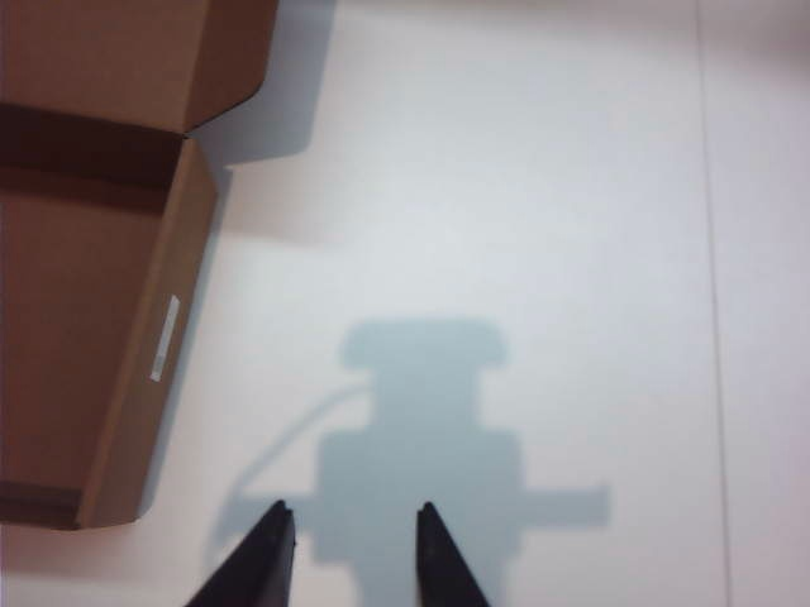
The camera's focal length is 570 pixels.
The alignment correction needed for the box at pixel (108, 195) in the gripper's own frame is 17.5 cm to the left and 4.3 cm down.
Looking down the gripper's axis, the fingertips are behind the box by 25.6 cm.
